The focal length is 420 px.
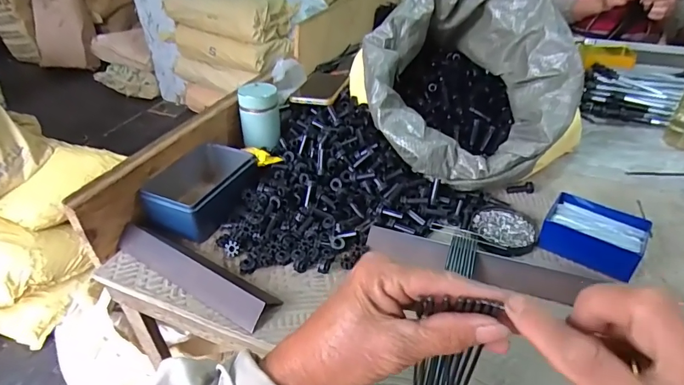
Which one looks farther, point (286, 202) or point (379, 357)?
point (286, 202)

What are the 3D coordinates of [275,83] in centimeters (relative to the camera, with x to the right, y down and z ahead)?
(-12.7, -21.1, 81.8)

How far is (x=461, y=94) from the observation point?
30.00 inches

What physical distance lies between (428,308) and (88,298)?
752 mm

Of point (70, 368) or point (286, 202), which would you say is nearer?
point (286, 202)

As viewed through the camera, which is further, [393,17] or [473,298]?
[393,17]

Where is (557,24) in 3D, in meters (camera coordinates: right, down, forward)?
(0.313, -0.243, 0.614)

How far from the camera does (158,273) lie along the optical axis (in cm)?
53.1

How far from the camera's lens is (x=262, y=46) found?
102.98 inches

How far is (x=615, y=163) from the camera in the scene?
74.6 centimetres

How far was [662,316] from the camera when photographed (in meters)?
0.162

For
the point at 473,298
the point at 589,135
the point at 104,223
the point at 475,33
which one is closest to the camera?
the point at 473,298

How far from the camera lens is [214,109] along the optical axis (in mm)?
688

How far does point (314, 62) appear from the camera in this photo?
3.238 feet

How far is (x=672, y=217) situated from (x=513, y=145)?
0.843 feet

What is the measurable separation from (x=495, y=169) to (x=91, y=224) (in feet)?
1.732

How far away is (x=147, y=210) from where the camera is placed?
22.96 inches

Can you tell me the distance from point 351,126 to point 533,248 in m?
0.321

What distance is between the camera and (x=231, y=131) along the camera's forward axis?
2.384ft

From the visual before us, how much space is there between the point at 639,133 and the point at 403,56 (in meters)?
0.505

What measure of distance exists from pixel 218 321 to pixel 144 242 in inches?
6.35

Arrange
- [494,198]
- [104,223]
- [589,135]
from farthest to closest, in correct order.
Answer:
[589,135] → [494,198] → [104,223]

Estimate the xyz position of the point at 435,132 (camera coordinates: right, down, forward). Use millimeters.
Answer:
(138, -87, 623)
